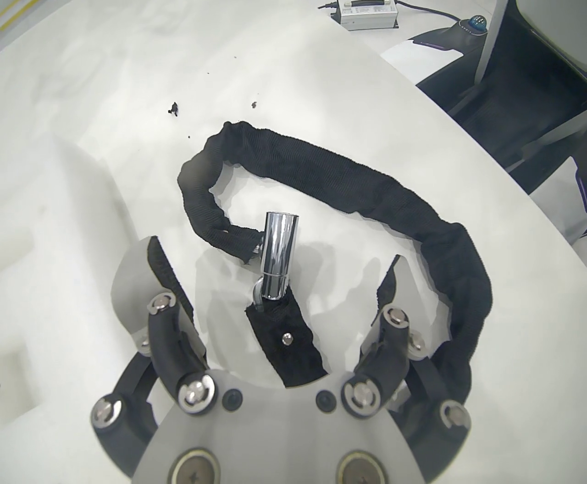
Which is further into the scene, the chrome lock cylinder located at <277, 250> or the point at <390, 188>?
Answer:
I'd go with the point at <390, 188>.
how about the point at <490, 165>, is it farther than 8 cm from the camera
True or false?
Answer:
True
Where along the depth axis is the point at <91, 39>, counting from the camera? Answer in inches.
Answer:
I'd estimate 9.3 in.
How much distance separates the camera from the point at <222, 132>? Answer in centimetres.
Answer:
I'd estimate 15.9 cm.
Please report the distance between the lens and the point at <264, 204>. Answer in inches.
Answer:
It's 6.5 in away.
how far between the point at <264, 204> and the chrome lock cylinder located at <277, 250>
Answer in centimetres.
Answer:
roughly 6.5 cm
